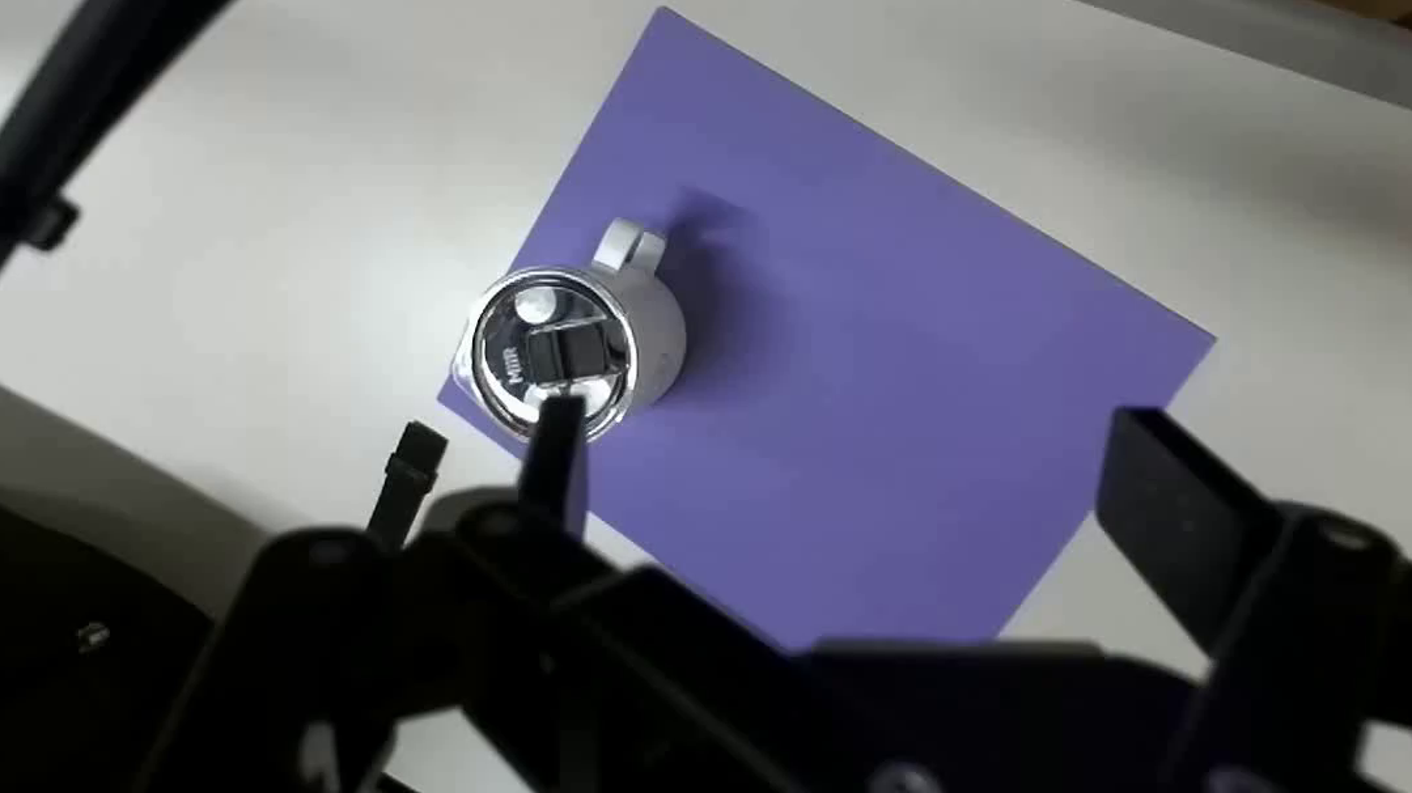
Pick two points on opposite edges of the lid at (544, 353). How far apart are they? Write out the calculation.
True size ≈ 7.8 cm
Endpoints: (466, 353), (630, 353)
Size in pixels = 630 - 466 = 164 px
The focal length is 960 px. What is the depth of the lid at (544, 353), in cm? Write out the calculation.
Distance = focal length · true size / size in pixels = 960 · 7.8 / 164 = 45.7 cm
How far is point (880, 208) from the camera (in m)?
0.497
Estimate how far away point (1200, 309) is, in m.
0.463
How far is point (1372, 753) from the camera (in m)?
0.470
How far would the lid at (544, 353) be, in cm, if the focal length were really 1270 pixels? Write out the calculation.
Distance = focal length · true size / size in pixels = 1270 · 7.8 / 164 = 60.4 cm
